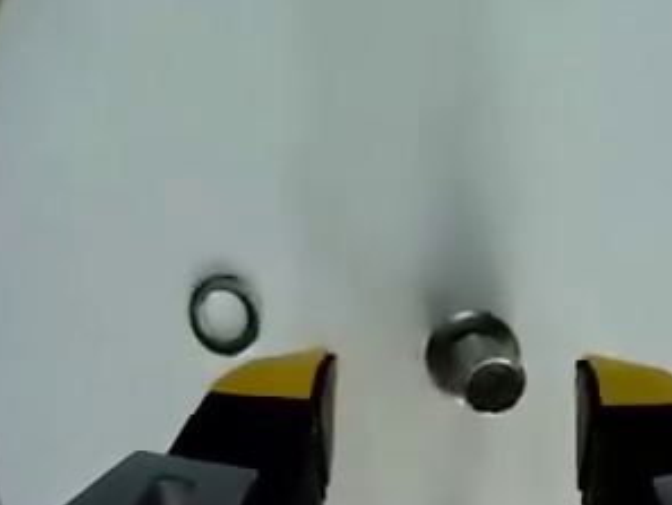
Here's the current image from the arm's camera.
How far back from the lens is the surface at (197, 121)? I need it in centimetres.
approximately 21.3 centimetres
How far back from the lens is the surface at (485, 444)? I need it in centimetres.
approximately 18.4 centimetres
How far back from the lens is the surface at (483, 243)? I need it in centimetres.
approximately 18.8 centimetres
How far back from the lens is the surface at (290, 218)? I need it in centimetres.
approximately 20.3 centimetres
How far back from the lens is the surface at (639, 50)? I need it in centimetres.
approximately 17.8 centimetres
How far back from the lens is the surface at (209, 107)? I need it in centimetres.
approximately 21.3 centimetres
